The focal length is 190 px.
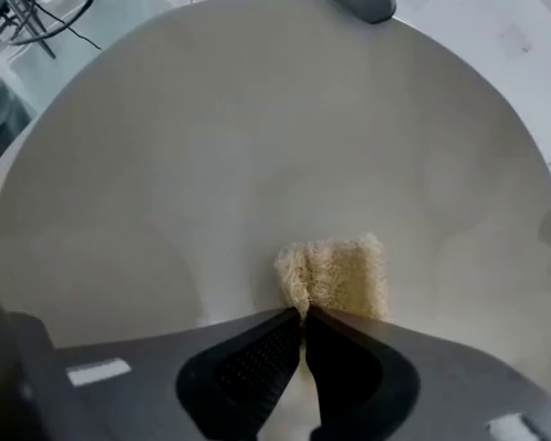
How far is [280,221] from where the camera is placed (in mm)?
112

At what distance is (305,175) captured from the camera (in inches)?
4.37

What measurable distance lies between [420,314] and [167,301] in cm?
16.4

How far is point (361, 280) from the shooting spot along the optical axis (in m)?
0.110

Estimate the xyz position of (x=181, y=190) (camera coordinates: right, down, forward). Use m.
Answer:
(-0.056, -0.017, 0.111)

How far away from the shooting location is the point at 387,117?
0.334ft

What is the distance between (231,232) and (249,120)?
0.067m

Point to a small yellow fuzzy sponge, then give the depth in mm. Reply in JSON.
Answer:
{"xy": [334, 273], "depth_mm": 115}

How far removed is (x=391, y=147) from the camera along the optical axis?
0.341ft

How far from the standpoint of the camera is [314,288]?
0.115 metres

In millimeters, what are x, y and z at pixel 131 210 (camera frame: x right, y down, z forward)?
(-90, -6, 110)

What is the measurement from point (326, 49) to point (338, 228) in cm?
11.9

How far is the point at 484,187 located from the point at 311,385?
0.182m

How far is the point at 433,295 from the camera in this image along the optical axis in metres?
0.097

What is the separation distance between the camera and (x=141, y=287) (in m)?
0.114
